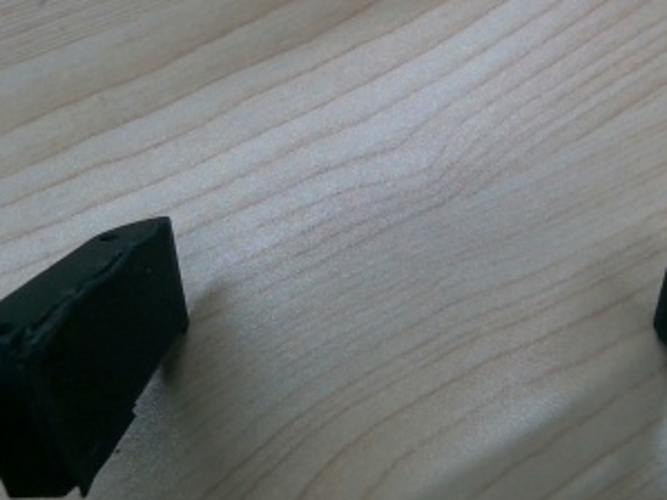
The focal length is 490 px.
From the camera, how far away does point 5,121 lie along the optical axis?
125 mm

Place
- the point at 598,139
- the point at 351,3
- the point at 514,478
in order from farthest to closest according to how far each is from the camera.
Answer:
the point at 351,3
the point at 598,139
the point at 514,478

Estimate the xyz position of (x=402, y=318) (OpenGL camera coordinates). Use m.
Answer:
(0.014, -0.014, -0.098)

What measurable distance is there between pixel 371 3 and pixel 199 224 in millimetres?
76

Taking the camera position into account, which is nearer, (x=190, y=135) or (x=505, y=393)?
(x=505, y=393)

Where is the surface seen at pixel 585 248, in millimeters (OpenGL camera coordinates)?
(54, 0, -99)

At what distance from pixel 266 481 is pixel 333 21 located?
11.1 cm

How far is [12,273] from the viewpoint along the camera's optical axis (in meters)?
0.11

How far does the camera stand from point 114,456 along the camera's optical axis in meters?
0.09

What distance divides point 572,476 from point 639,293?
40 mm

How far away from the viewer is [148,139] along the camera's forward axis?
11.9cm

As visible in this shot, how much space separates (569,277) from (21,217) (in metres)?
0.12

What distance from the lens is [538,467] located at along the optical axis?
0.08 m

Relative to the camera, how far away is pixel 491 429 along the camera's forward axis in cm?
8.8

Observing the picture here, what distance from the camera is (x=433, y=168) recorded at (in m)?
0.11

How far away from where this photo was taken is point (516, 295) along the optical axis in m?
0.10

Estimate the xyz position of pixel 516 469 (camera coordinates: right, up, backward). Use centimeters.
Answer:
(3.3, -4.0, -8.5)

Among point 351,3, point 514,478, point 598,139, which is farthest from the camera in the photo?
point 351,3

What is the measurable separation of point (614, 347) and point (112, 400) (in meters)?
0.09

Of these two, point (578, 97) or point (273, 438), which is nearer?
point (273, 438)

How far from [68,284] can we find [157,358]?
0.066 ft

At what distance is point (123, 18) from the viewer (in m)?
0.14

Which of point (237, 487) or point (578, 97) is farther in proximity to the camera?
point (578, 97)
